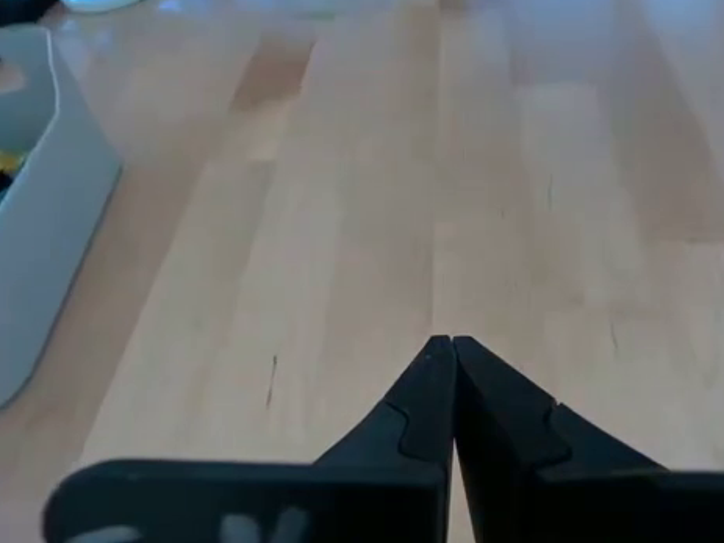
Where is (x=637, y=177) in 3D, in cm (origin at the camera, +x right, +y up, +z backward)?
(13.8, 4.7, -24.6)

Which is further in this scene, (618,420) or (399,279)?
(399,279)

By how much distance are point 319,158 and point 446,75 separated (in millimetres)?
106

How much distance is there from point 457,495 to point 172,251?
0.186m

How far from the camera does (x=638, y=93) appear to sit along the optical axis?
28.6cm

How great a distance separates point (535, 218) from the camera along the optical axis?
0.793ft

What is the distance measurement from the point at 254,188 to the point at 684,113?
0.799 ft

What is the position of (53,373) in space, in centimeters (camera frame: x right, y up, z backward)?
(-13.8, -4.6, -23.3)

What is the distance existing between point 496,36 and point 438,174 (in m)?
0.145

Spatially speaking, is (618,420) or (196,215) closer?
(618,420)

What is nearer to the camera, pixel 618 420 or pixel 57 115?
pixel 618 420

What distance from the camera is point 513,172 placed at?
0.264 metres

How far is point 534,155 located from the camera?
26.9 centimetres

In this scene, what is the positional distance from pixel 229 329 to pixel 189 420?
0.141 ft

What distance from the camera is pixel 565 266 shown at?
0.221 meters

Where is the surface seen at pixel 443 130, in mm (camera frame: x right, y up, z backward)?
(48, 82, -295)

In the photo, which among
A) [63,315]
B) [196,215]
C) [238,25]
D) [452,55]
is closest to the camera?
[63,315]

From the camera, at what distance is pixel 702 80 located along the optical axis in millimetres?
284

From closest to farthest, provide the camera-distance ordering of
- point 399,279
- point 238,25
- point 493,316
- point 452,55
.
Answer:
point 493,316, point 399,279, point 452,55, point 238,25

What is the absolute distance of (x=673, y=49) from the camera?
1.008 feet

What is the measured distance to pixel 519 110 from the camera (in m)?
0.294

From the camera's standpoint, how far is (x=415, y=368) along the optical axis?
0.087 m

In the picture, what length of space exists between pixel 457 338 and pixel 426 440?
0.044 meters
